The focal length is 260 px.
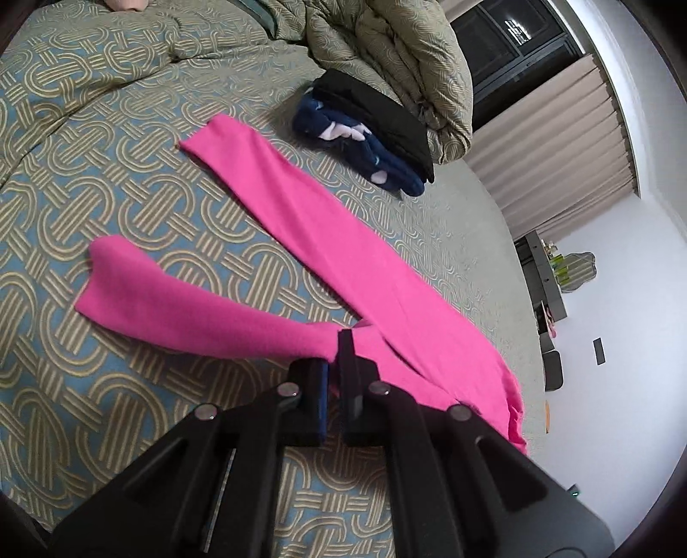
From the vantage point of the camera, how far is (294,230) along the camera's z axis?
0.30 metres

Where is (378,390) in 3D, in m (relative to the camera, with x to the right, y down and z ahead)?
(0.015, 0.038, 0.079)

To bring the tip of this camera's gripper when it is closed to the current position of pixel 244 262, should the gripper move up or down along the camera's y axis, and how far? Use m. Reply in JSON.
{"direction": "up", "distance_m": 0.046}

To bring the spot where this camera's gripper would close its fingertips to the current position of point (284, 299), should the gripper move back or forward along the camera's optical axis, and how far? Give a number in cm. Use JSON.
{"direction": "forward", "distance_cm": 12.9}

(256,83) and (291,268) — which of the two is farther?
(256,83)

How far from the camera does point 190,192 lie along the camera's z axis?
0.776ft

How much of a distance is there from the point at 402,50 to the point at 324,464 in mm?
911

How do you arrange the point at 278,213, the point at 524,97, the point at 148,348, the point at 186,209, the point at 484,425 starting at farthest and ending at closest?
the point at 524,97 → the point at 278,213 → the point at 186,209 → the point at 148,348 → the point at 484,425

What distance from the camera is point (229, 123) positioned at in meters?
0.29

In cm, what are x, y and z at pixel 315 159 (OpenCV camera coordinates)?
(-2.7, -18.1, 39.5)

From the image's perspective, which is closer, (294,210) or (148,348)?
(148,348)

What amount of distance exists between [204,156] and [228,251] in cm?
12.0

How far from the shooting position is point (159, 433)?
13.2 centimetres

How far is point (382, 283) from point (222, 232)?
0.21 m

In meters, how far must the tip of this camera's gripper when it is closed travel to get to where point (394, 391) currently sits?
0.06

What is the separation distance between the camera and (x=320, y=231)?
32.2 centimetres

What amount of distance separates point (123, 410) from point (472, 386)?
0.50m

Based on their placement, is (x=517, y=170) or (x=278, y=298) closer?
(x=278, y=298)

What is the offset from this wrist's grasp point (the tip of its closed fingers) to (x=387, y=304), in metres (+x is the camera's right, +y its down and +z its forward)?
(0.072, 0.006, 0.212)

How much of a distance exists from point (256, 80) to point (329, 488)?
60.4 cm

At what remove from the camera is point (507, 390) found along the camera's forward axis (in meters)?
0.48

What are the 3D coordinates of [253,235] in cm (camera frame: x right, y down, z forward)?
(-8.2, -3.9, 26.7)

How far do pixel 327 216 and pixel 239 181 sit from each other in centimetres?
12.3

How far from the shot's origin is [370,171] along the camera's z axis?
0.45 meters

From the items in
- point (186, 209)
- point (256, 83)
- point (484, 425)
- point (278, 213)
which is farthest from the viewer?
point (256, 83)

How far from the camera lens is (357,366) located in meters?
0.10

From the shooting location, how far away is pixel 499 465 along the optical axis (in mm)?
46
